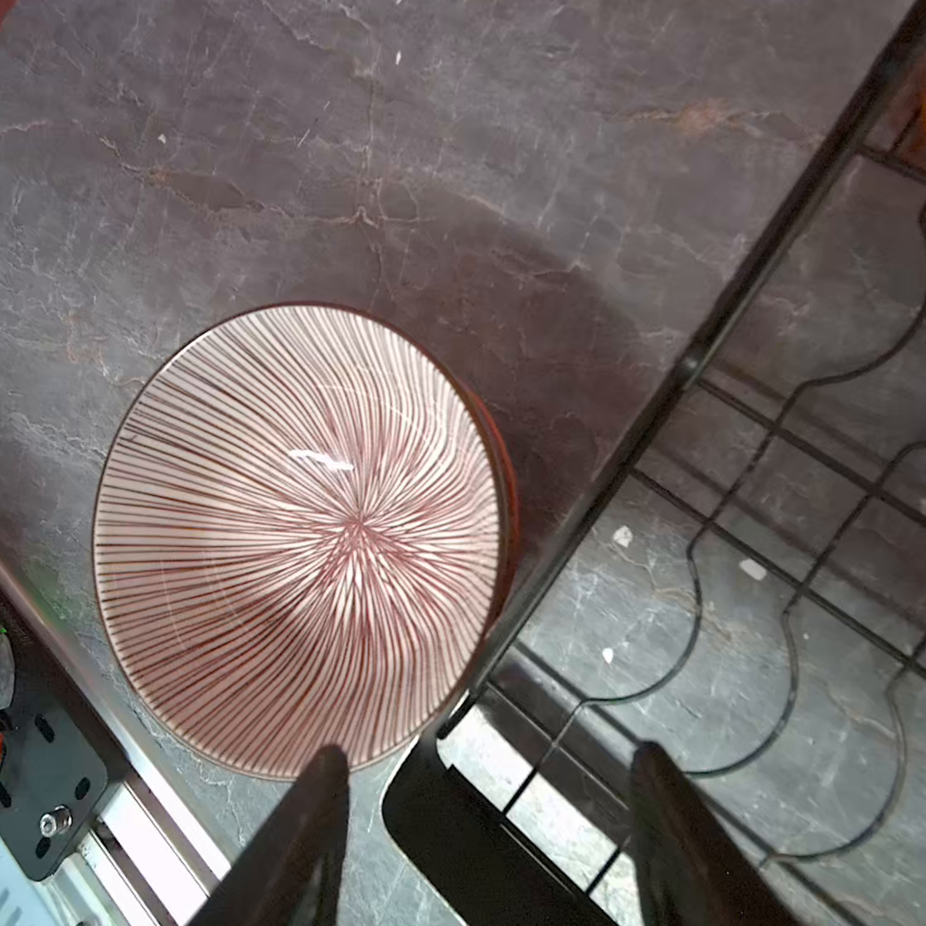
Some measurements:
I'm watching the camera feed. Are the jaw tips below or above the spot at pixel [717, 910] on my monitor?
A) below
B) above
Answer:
B)
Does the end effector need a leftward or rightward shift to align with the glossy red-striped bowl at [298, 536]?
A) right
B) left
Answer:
B)
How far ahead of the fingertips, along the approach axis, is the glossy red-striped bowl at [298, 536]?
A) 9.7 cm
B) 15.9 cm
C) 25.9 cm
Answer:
A)
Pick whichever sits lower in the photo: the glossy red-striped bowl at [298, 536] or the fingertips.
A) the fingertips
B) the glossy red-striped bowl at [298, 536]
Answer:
A)
